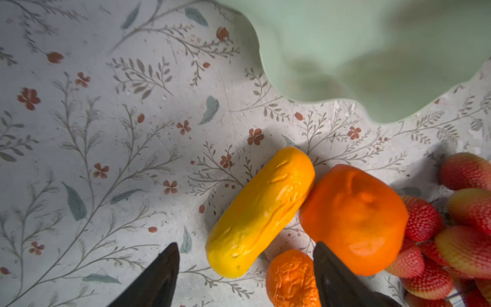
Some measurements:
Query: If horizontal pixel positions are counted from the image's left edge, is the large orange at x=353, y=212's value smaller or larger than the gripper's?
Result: larger
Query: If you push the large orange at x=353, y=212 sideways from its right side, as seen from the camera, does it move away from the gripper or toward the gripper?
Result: toward the gripper
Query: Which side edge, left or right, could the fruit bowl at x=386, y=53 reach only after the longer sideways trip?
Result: left
